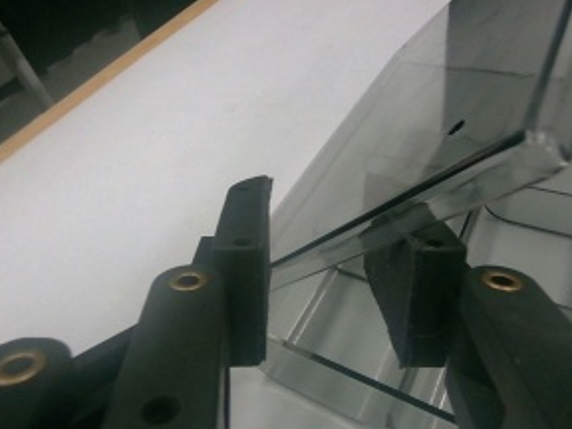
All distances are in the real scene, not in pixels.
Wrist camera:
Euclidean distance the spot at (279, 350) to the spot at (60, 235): 18.8 cm
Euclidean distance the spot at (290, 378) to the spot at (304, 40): 33.2 cm
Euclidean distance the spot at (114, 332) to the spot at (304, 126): 18.2 cm
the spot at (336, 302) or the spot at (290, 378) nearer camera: the spot at (290, 378)
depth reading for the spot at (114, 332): 21.0 cm
